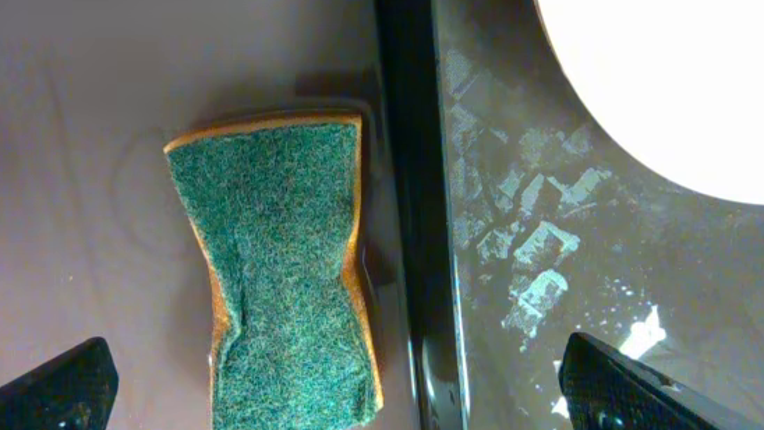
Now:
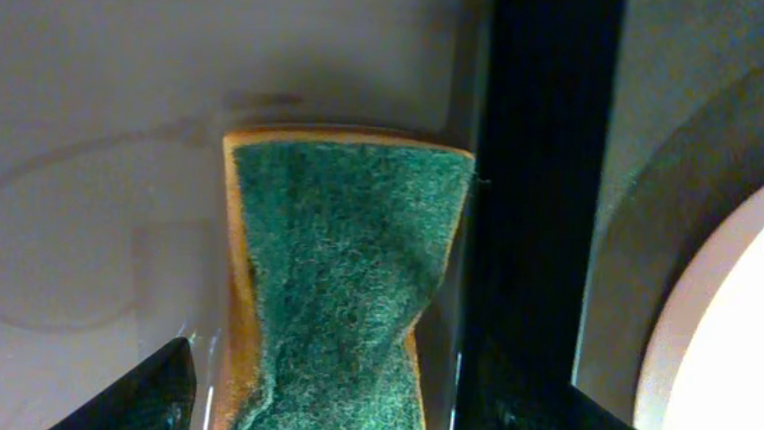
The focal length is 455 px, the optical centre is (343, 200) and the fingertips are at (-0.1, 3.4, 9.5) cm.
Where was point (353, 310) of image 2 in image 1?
[276, 256]
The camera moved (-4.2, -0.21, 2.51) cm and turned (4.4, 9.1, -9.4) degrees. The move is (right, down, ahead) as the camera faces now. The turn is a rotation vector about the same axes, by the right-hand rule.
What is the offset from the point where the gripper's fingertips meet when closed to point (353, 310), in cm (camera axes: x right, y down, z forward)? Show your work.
Same point in image 1: (276, 256)
Lens distortion: small
With the camera's turn undone = (276, 256) rotated by (-4.4, -9.1, 9.4) degrees = (187, 276)
Parallax in x = 187 - 353 = -166 px
Pixels from centre = 187 - 343 = -156 px
Depth = (focal length * move right - pixels from centre * move ahead) / parallax = (455 * (-4.2) - (-156) * 2.51) / (-166) = (-1911 - (-391.56)) / (-166) = -1519.44 / (-166) = 9.2 cm
Right of the camera = (x - centre x) * depth / focal length = (353 - 343) * 9.2 / 455 = 0.2 cm
Down from the camera = (y - centre y) * depth / focal length = (310 - 200) * 9.2 / 455 = 2.2 cm
From the fingertips = (right, down, depth) - fingertips = (0.2, 2.2, 9.2) - (-0.1, 3.4, 9.5) = (0.3, -1.2, -0.3) cm
If I closed now, would that point be between the fingertips? maybe
